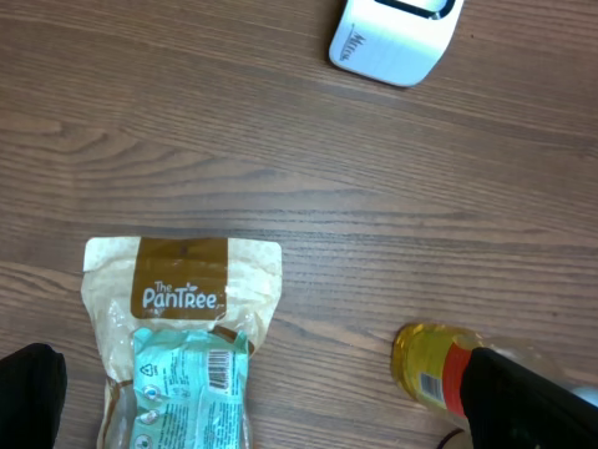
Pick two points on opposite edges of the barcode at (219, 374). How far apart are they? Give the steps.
Real size ≈ 2.5 cm
Edges: (219, 351), (219, 389)
Size in pixels = 389 - 351 = 38 px
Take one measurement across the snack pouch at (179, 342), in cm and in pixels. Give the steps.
Real size ≈ 11.9 cm
Edges: (97, 342), (262, 342)
Size in pixels = 262 - 97 = 165 px
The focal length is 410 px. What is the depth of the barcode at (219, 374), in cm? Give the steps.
Distance = focal length × real size / size in pixels = 410 × 2.5 / 38 = 27.0 cm
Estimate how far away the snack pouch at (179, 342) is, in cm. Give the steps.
Distance = focal length × real size / size in pixels = 410 × 11.9 / 165 = 29.6 cm
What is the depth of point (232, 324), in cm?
29.6
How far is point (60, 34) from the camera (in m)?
0.36
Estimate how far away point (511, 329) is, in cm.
35.4
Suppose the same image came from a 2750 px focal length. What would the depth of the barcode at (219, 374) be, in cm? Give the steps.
Distance = focal length × real size / size in pixels = 2750 × 2.5 / 38 = 180.9 cm
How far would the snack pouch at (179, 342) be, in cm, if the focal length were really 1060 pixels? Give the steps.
Distance = focal length × real size / size in pixels = 1060 × 11.9 / 165 = 76.4 cm
